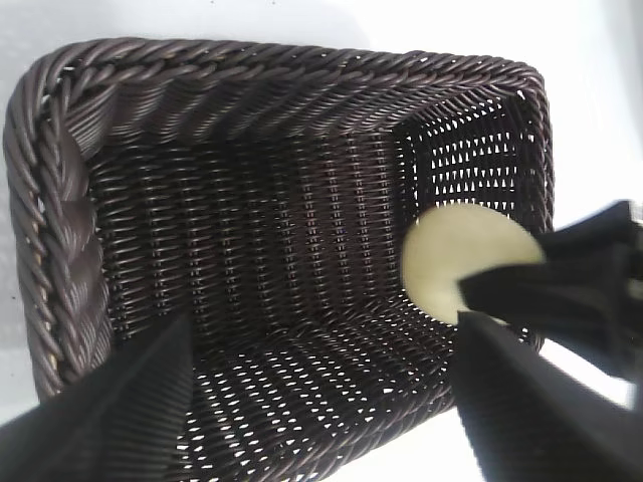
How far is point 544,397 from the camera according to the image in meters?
0.085

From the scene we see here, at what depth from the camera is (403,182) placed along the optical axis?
35.8 cm

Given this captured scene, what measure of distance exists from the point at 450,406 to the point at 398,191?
5.71 inches

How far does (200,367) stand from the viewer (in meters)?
0.274

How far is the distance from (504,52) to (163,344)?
0.406 metres

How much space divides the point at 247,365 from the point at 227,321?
0.028m

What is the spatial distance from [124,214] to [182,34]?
10.2 cm

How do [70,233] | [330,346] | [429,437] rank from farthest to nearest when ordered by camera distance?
[429,437] > [330,346] > [70,233]

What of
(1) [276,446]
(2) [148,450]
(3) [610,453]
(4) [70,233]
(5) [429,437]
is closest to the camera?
(3) [610,453]

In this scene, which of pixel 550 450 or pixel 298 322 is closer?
pixel 550 450

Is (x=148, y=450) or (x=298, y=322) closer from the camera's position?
(x=148, y=450)

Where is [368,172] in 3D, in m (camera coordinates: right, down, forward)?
(0.027, -0.036, 0.340)

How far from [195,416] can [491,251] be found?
0.152 meters

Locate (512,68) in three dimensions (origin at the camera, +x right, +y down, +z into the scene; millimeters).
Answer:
(99, -85, 278)

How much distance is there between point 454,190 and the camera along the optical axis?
1.123 ft

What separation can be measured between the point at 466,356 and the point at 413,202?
0.255 meters

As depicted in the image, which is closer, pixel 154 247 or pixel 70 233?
pixel 70 233

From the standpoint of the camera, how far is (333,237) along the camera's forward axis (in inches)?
12.92

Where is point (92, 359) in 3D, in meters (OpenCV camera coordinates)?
(-0.081, 0.046, 0.180)

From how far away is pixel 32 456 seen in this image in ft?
0.211

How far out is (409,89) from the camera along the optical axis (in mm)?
251

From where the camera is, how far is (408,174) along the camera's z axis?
1.177 feet

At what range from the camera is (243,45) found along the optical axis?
187mm
